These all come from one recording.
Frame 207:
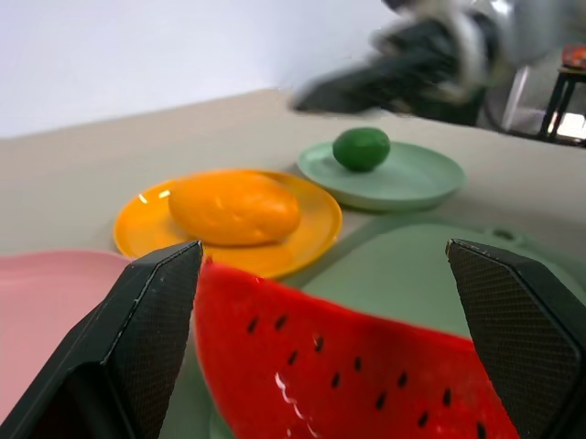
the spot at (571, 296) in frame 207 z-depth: 6.7 cm
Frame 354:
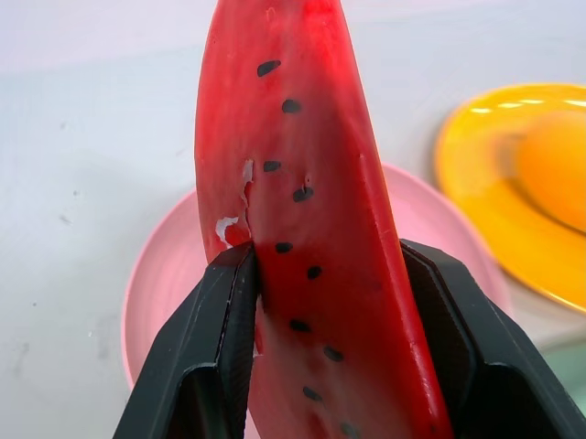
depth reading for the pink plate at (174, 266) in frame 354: 21.6 cm
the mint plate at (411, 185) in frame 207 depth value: 42.3 cm
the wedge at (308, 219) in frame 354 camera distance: 7.8 cm
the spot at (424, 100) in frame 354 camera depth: 31.2 cm
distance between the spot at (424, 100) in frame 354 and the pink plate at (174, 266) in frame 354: 24.7 cm
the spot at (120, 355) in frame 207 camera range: 5.8 cm
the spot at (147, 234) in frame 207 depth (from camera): 30.3 cm
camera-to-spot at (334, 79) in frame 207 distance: 23.0 cm
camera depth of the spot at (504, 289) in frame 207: 7.6 cm
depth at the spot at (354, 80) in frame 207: 22.2 cm
